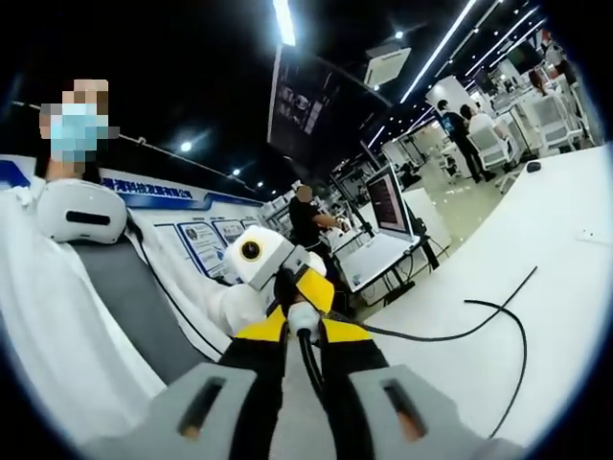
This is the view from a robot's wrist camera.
Euclidean distance the point at <465, 195> to the point at <225, 135> (meters) = 4.09
direct distance the point at <393, 121>–the point at <459, 167> (meters) = 2.68
farther-by the point at <255, 171> vs the point at <296, 152> (meters) = 3.50
distance camera to the point at <225, 135> (meters) = 2.82
range to the point at <465, 195> (meters) = 2.59
